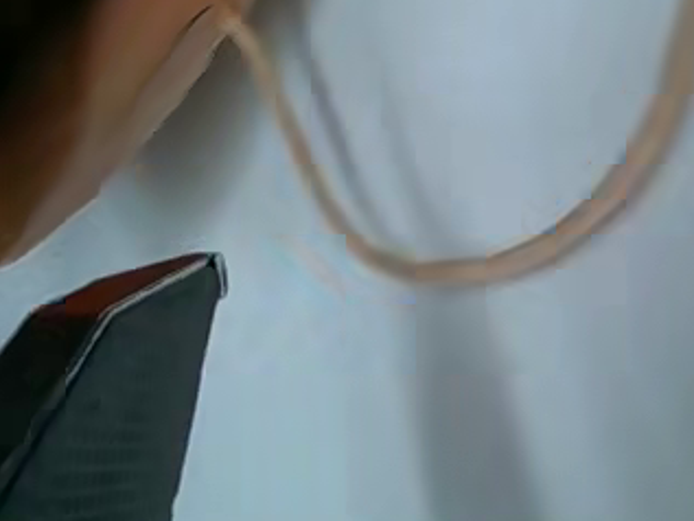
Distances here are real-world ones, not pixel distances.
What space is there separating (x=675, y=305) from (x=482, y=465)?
0.045 m

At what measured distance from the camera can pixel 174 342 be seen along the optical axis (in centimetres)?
8.9

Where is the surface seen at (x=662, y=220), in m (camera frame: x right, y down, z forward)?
(0.045, -0.006, 0.119)

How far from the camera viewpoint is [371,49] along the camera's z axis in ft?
0.569

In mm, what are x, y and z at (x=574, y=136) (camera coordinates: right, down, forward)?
(35, -19, 131)

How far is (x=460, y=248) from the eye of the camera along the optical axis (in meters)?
0.149

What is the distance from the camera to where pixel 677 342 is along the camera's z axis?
0.118 m

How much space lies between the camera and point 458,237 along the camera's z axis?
150 mm

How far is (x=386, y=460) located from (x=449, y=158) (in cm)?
5.6

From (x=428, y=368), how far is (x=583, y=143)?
0.050m

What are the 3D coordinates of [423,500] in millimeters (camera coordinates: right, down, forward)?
(14, 42, 155)

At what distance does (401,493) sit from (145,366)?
0.288 feet

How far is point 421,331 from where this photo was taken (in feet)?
0.510

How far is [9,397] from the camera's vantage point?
6.8cm

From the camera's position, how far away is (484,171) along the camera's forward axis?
0.476ft

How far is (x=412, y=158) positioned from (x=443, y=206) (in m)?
0.012

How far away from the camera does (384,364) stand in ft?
0.533
